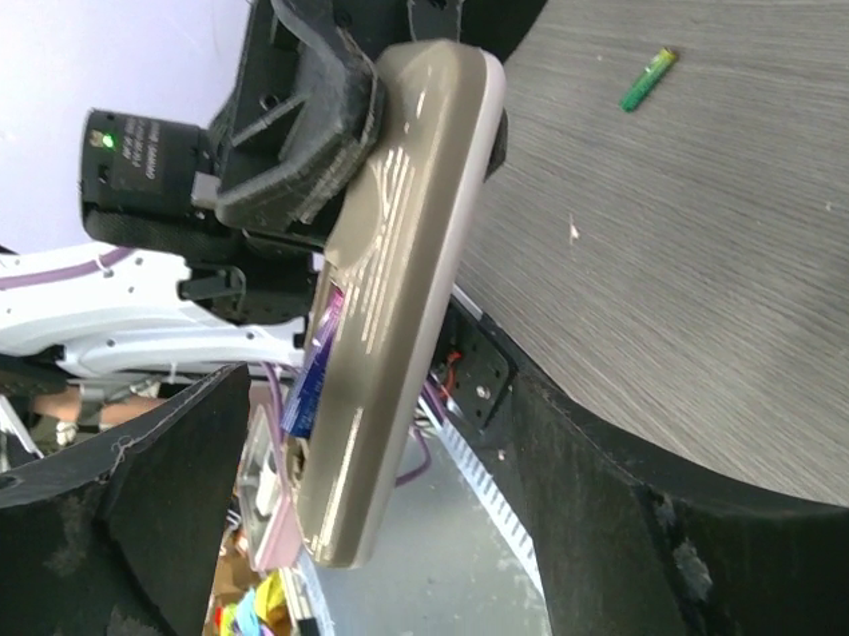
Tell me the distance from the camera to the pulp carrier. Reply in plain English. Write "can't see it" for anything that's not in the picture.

can't see it

For the next grasp on the purple battery at <324, 345>, shift left or shift right? Reply in plain English. Write "can't see it" for anything that's not in the picture.

That's left.

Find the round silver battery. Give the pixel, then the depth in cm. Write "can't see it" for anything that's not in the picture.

can't see it

Find a green battery and give the pixel. Write "can't see it" for anything that's not in the picture.

<649, 79>

